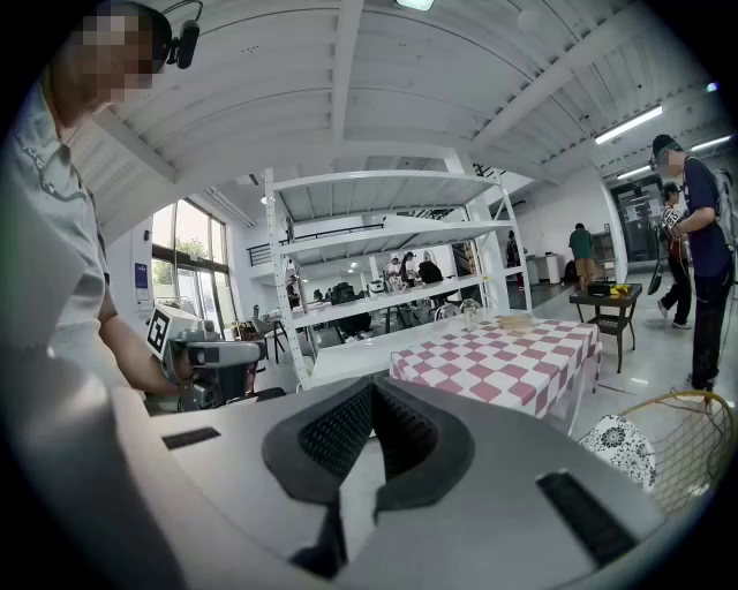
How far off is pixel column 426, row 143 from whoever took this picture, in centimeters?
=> 164.7 centimeters.
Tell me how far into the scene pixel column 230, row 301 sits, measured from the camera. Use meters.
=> 5.335 meters.
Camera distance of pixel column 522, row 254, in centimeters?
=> 129.5 centimeters.
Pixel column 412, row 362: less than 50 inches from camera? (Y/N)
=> Y.
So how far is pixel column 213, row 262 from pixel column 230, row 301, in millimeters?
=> 1523 millimeters.
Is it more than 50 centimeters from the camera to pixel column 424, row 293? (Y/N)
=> Y.
